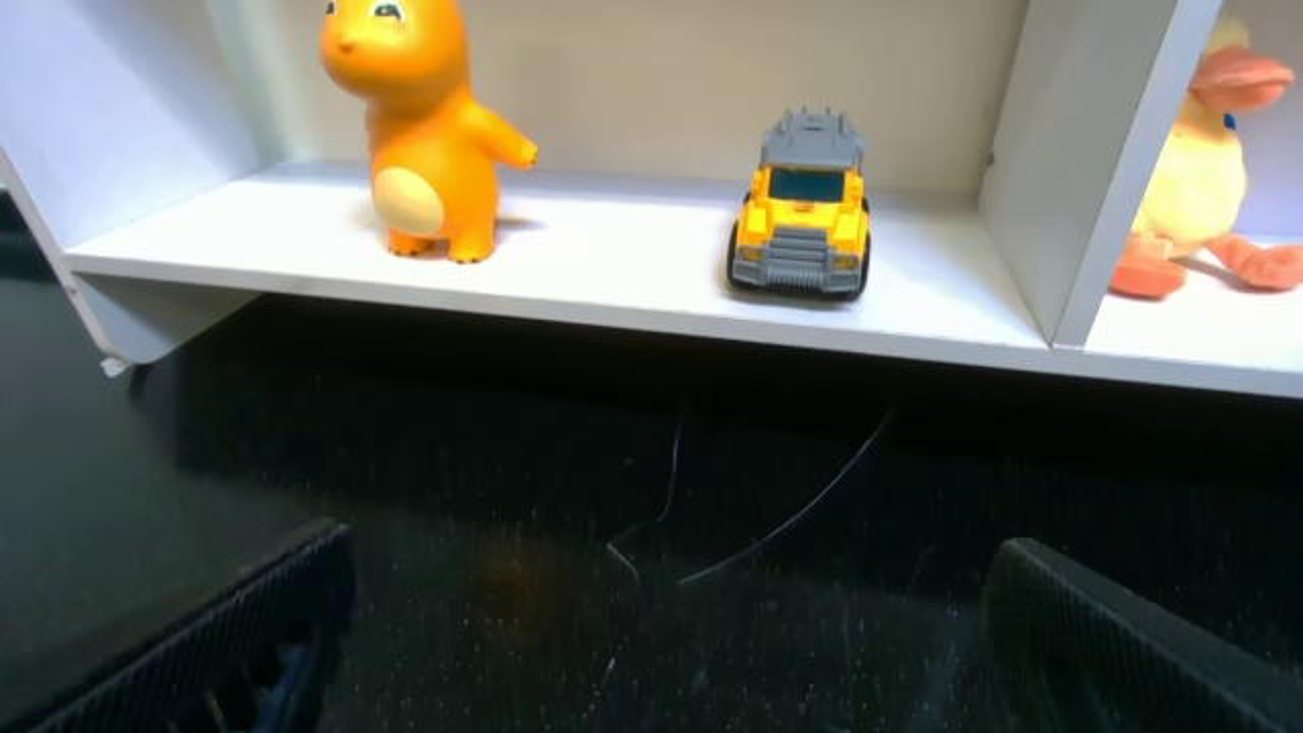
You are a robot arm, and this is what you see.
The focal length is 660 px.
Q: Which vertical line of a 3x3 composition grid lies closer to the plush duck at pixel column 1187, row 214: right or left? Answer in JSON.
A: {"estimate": "right"}
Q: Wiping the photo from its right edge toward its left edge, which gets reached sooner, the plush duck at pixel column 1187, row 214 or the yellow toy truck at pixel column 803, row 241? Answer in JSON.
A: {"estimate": "the plush duck"}
